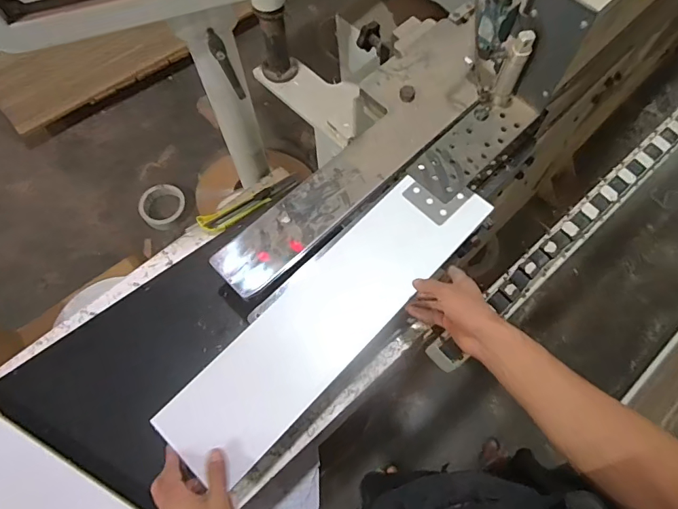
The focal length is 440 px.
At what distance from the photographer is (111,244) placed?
5.565ft

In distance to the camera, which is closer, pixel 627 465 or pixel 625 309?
pixel 627 465

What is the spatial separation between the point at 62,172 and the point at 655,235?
7.365 feet

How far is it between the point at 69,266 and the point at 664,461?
1779mm

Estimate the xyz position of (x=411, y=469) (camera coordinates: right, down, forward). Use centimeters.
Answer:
(23.2, 68.7, 137.9)

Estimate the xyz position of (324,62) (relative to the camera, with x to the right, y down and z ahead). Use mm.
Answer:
(-66, -888, 2084)

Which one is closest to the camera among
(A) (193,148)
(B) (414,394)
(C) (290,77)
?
(C) (290,77)

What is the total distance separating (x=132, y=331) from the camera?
71.7 cm

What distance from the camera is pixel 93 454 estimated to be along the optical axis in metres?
0.643

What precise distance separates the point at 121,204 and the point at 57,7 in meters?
1.403

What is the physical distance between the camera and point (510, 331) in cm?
48.0

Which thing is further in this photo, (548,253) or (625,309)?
(625,309)

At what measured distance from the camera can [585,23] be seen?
54.6cm

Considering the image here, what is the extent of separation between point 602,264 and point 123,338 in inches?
61.86

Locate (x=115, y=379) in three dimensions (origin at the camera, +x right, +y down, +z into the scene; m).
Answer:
(-0.348, 0.196, 0.693)

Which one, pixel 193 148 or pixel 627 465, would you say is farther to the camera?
pixel 193 148

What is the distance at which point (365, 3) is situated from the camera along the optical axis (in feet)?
5.472

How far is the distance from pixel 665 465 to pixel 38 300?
1.699 m

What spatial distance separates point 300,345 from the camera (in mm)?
708

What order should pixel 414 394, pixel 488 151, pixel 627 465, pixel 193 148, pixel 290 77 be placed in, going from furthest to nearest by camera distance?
1. pixel 193 148
2. pixel 414 394
3. pixel 290 77
4. pixel 488 151
5. pixel 627 465

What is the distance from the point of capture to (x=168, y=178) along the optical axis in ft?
5.844

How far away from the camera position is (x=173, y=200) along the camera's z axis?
69.06 inches

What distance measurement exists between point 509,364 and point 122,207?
165.2cm
